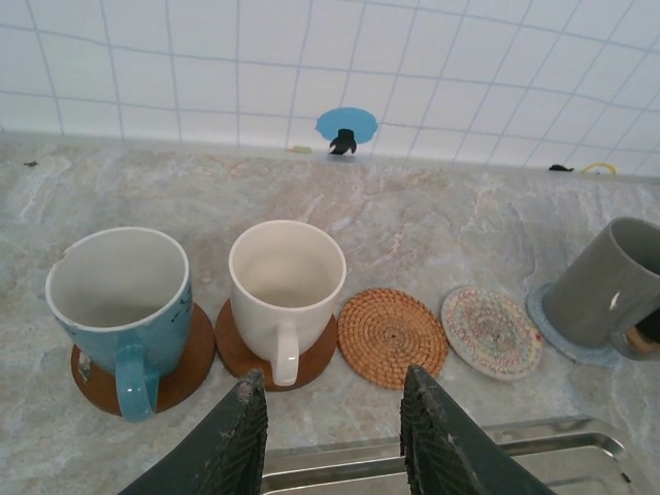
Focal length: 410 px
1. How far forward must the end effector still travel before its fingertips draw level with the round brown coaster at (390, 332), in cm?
That'd be 23.7 centimeters.
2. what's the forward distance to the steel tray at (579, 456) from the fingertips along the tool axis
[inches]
Still 6.0 inches.
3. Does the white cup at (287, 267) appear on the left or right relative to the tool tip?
Going by the photo, left.
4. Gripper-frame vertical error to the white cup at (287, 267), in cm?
For the arm to point straight at the white cup at (287, 267), its up/down shift in the gripper frame is 9.3 centimeters down.
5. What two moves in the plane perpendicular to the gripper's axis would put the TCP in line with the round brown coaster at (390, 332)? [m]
It's 0.056 meters to the right and 0.175 meters down in the gripper's frame.
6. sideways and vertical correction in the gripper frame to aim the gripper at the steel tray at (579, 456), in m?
The in-plane displacement from the gripper axis to the steel tray at (579, 456) amounts to 0.211 meters to the right and 0.240 meters down.
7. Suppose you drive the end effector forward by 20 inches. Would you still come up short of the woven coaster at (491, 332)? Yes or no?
No
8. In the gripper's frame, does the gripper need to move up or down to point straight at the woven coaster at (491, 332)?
In gripper coordinates, pointing straight at the woven coaster at (491, 332) requires the gripper to move down.
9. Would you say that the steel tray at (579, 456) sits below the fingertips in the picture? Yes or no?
Yes.
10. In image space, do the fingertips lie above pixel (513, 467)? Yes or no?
Yes.
